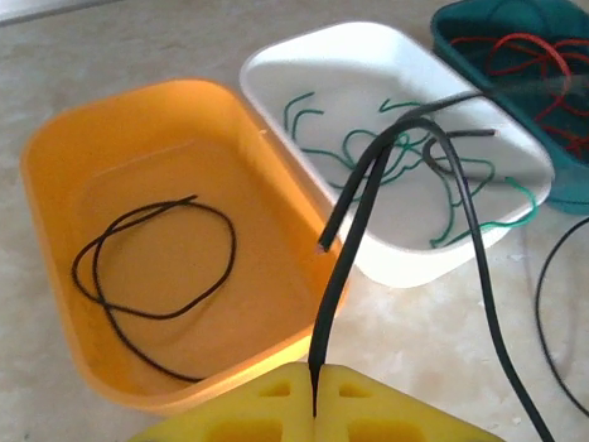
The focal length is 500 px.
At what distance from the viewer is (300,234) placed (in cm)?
34.9

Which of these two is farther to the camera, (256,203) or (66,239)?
(256,203)

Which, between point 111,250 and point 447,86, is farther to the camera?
point 447,86

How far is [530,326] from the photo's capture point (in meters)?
0.342

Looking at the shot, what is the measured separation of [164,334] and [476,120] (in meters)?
0.289

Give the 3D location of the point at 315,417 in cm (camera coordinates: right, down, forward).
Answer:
(0.3, 2.8, 7.2)

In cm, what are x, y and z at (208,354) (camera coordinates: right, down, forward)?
(-5.6, 8.6, 32.6)

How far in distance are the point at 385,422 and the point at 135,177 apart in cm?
37.7

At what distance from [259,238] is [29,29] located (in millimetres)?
383

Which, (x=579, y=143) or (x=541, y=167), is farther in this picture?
(x=579, y=143)

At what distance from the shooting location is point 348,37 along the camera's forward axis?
1.486 ft

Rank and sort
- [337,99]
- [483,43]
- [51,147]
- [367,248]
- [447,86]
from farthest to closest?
[483,43]
[337,99]
[447,86]
[51,147]
[367,248]

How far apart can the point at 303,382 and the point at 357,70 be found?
434 millimetres

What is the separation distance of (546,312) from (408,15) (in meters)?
0.382

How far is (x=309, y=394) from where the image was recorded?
0.259 feet

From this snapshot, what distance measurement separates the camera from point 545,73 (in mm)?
499

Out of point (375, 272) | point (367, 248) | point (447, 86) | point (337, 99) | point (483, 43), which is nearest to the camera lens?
point (367, 248)

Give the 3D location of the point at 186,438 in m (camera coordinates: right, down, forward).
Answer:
(-0.014, 0.029, 0.067)

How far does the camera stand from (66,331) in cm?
26.9

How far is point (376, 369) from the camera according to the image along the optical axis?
32.5 centimetres

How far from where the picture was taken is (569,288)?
0.360 metres

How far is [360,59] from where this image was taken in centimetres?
47.1

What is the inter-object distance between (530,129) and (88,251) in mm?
343
